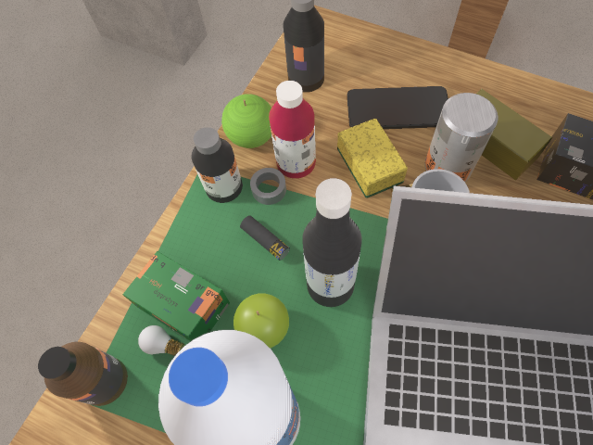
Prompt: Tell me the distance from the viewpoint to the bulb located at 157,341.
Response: approx. 569 mm

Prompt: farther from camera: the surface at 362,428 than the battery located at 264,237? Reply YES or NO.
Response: NO

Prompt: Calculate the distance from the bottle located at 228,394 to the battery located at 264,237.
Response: approx. 345 mm

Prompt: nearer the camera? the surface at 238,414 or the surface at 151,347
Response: the surface at 238,414

